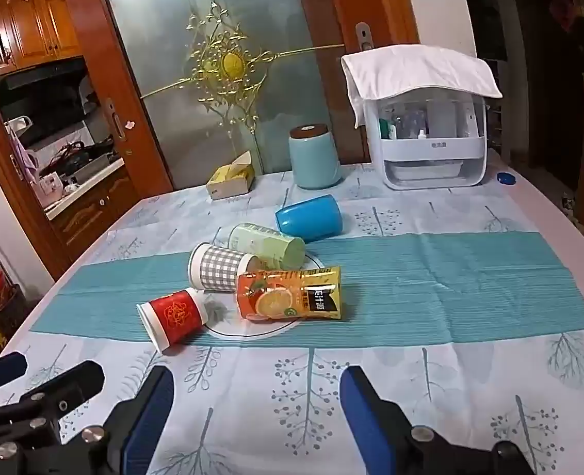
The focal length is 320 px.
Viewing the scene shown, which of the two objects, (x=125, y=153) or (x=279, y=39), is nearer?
(x=279, y=39)

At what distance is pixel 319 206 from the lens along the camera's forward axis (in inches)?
20.37

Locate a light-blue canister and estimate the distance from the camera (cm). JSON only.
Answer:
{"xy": [313, 157], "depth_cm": 68.7}

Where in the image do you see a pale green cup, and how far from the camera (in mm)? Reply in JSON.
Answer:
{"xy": [269, 245], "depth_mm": 449}

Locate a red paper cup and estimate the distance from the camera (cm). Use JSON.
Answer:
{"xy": [176, 317], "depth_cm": 35.0}

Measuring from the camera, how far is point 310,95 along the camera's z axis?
813 millimetres

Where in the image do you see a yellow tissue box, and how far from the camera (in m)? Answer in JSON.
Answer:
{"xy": [230, 178], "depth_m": 0.771}

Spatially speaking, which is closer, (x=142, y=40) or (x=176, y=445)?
(x=176, y=445)

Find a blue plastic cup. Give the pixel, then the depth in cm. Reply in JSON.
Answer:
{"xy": [310, 219], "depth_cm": 51.4}

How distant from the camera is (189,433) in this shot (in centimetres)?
26.5

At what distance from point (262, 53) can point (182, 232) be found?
0.520 metres

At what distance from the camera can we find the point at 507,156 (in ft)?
8.156

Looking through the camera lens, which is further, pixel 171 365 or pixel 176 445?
pixel 171 365

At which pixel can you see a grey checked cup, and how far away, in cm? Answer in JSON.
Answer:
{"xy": [222, 266], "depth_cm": 42.1}

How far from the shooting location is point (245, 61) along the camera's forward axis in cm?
75.5

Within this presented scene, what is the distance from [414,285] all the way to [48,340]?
627 mm

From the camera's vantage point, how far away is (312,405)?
10.99 inches

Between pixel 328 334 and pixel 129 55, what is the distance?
36.99 inches

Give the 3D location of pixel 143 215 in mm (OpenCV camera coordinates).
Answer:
(-423, -74, 836)

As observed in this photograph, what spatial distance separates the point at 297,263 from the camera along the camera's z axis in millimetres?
467

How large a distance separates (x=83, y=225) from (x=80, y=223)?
3.0 centimetres

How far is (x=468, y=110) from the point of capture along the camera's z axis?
53.7cm

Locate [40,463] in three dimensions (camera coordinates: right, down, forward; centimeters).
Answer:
(-6.8, 5.9, 4.8)
